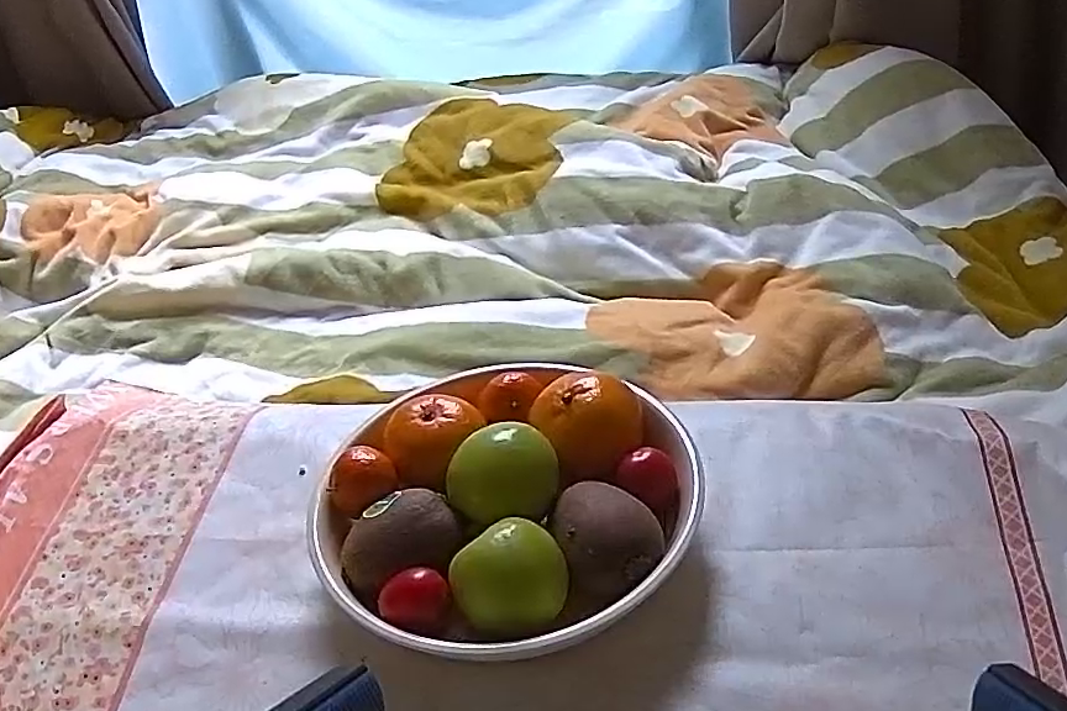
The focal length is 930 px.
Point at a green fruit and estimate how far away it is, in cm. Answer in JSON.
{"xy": [509, 579], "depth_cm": 39.8}
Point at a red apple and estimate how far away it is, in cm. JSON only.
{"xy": [646, 473], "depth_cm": 45.6}
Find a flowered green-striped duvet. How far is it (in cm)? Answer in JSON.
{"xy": [845, 222], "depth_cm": 97.1}
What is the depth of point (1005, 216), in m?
1.023
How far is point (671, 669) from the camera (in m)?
0.414
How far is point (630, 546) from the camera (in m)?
0.422
